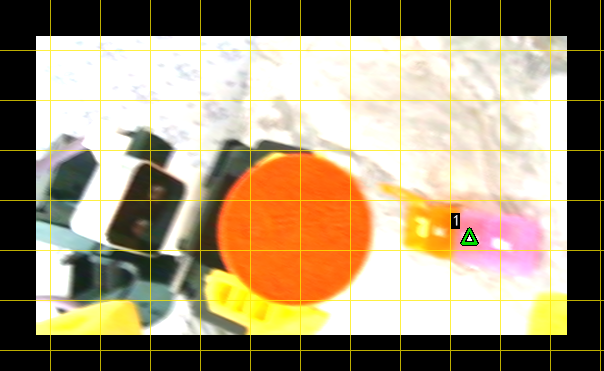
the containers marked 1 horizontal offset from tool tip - 104 millimeters to the right
